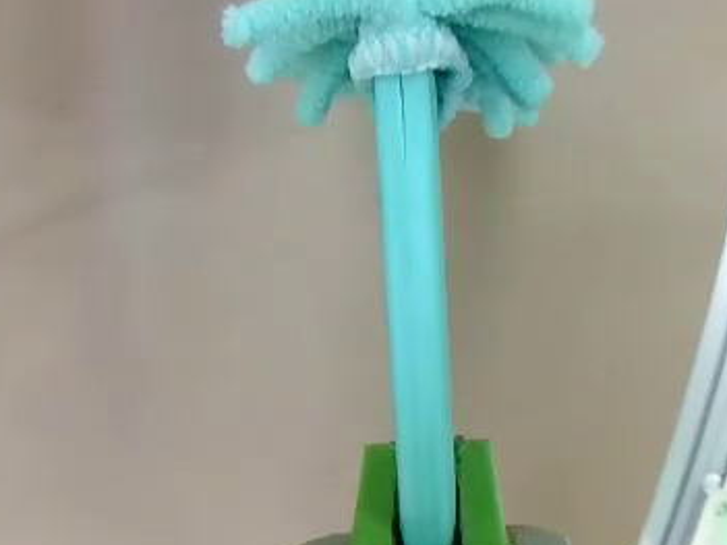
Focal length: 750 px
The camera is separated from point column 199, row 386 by 37 cm.
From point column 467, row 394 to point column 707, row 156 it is 16 cm.
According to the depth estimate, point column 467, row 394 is 35 cm from the camera.
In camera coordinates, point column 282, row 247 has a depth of 35 cm.
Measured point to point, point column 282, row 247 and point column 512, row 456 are 15 cm apart.
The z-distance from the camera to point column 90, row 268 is 36 cm.
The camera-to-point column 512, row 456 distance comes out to 36 cm.
